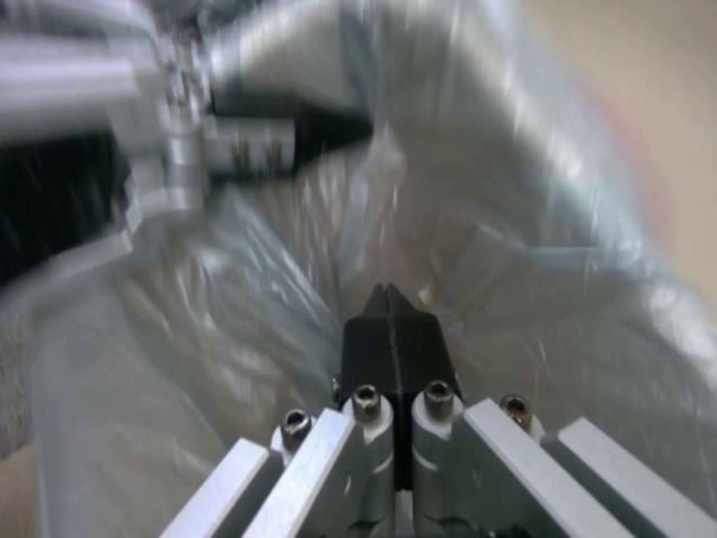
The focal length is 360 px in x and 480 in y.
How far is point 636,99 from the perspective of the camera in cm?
24.3

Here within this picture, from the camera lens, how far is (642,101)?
24.2cm

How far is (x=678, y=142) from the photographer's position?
0.768 feet
